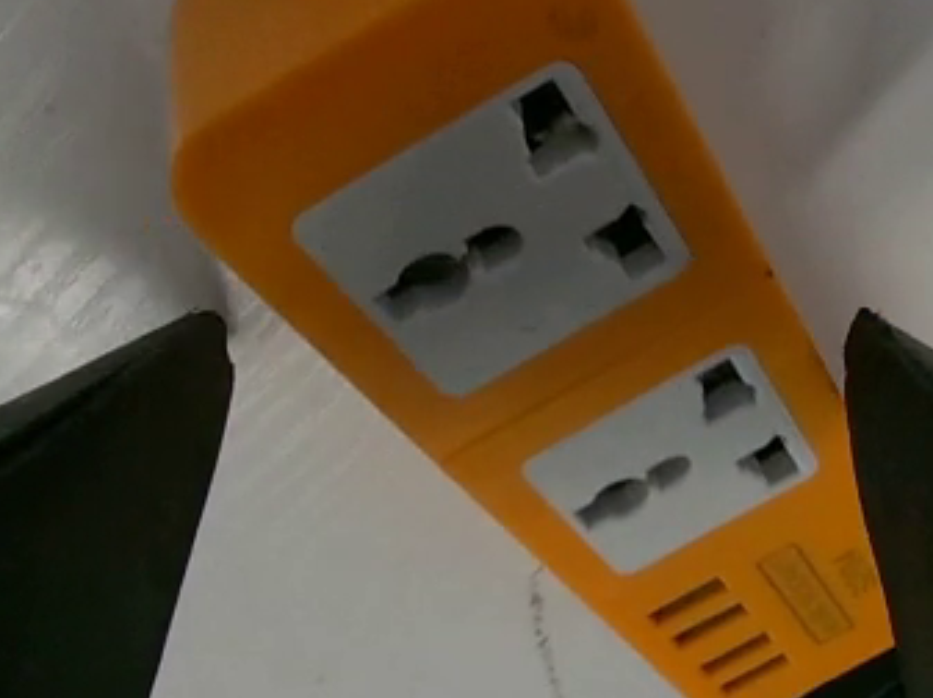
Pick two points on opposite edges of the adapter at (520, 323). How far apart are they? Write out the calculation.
Real size: about 4.7 cm
Edge pixels: (379, 409), (729, 197)
Size in the image = sqrt((729 - 379)^2 + (409 - 197)^2) = 409 px
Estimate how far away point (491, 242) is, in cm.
12.0
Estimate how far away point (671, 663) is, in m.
0.177
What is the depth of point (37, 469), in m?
0.098
